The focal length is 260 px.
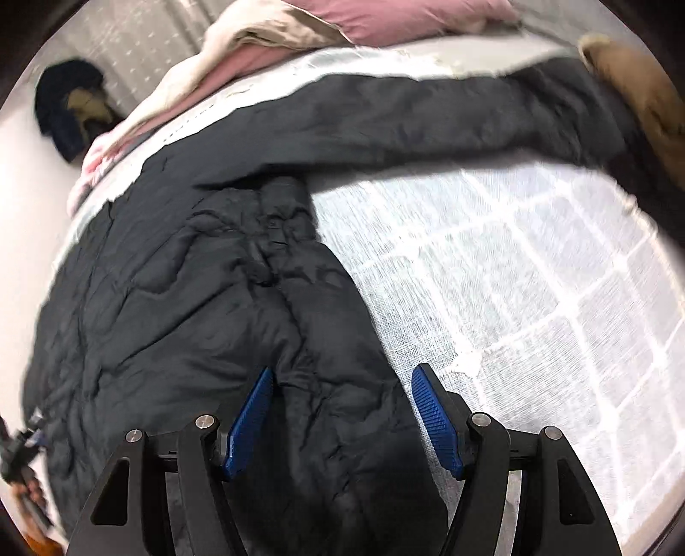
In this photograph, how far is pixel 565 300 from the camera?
121mm

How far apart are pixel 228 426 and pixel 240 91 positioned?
0.642 m

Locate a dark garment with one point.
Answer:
(72, 107)

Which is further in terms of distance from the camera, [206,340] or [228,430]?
[206,340]

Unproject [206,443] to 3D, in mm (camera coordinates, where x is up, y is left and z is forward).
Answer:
(-43, 40, 60)

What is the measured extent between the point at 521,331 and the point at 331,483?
12.5 cm

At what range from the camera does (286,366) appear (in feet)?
0.362

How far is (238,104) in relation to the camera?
14.68 inches

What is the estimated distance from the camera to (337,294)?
4.88 inches

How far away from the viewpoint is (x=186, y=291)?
131 millimetres

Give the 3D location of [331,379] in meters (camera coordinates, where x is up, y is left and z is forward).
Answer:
(-0.035, 0.005, 0.106)

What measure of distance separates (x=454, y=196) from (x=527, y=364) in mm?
123

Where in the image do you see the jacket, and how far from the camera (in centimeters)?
(192, 308), 12.5 centimeters

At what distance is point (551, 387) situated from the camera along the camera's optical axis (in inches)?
4.17

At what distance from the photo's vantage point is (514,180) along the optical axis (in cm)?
16.1

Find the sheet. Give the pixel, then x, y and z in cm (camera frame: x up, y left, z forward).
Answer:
[534,299], at (-0.2, -11.5, 12.7)

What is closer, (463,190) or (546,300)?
(546,300)

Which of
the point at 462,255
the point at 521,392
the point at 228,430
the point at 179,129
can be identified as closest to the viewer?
the point at 228,430

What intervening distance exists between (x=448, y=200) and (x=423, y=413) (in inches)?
5.58

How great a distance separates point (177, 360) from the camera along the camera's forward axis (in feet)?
0.373
